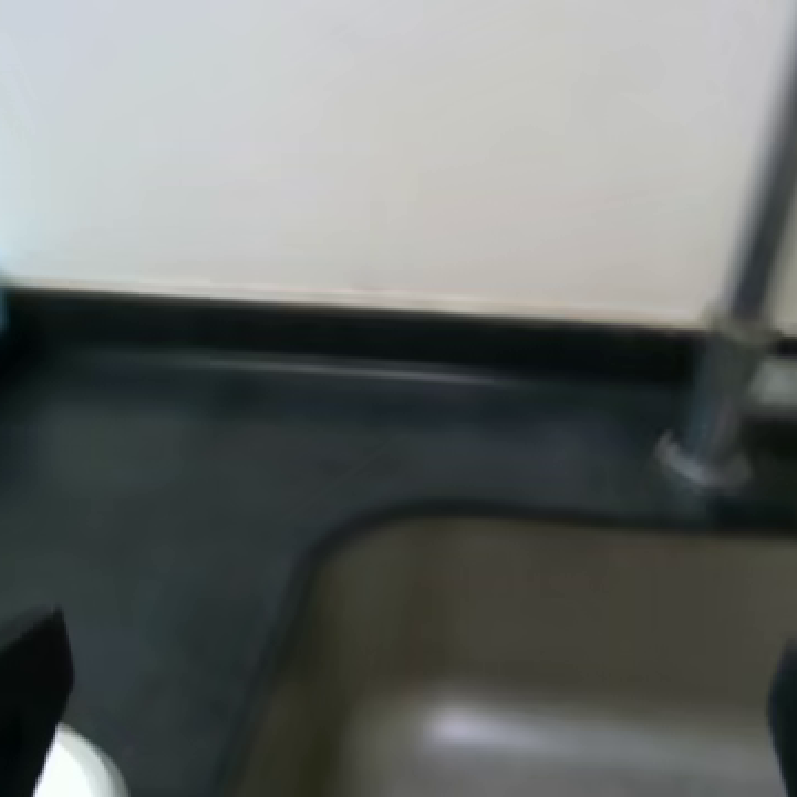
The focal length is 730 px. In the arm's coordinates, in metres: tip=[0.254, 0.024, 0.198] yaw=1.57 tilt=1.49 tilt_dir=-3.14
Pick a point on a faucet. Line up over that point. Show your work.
Faucet: pixel (700, 450)
Where the gripper would land: below the image
Offset right in the image ≈ 0.155 m
Offset up in the image ≈ 0.281 m
Image right, in the arm's axes = (cos(yaw), sin(yaw)) = (cos(1.57), sin(1.57)) = (0.001, 1.000)
Image up, in the arm's axes = (-sin(yaw), cos(yaw)) = (-1.000, 0.001)
Move = offset right × image right + offset up × image up = 0.155 × (0.001, 1.000) + 0.281 × (-1.000, 0.001) = (-0.281, 0.155) m
New position = tip + move = (0.254, 0.024) + (-0.281, 0.155) = (-0.027, 0.179) m
Length of the move = √((-0.281)² + 0.155²) = 0.321 m
Lined up to begin with (within 0.02 m)? 0.321 ≥ 0.02, so no
